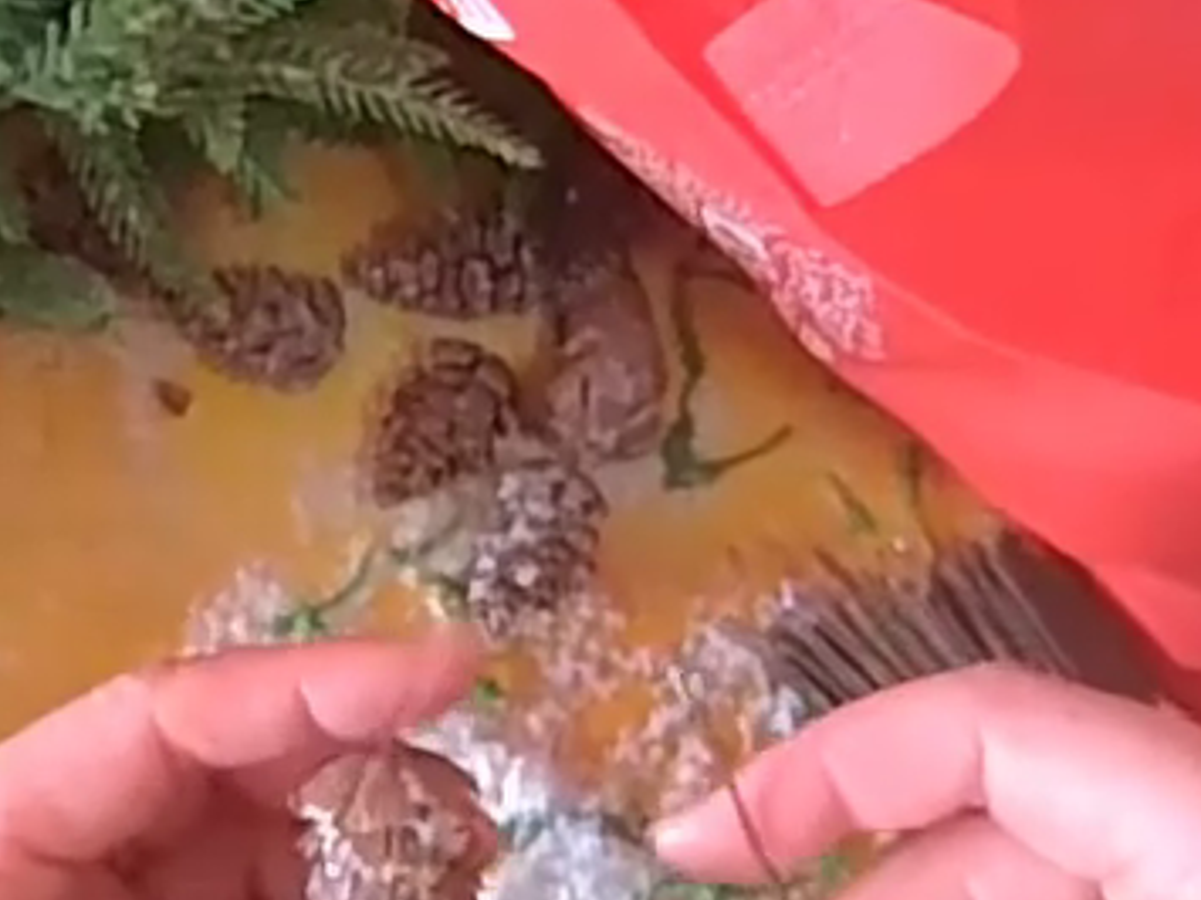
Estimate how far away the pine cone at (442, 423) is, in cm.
37.9
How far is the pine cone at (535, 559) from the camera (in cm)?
37.2
